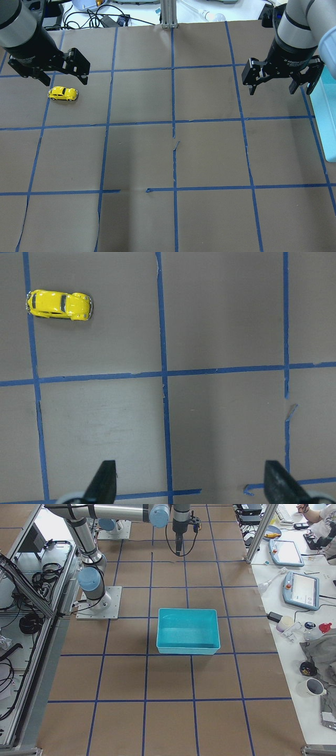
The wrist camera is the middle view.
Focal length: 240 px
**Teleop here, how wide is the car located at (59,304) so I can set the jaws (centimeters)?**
It's about 4.6 cm across.

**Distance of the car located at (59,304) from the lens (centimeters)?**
42.5 cm from the camera.

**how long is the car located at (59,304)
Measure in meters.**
Maybe 0.115 m.

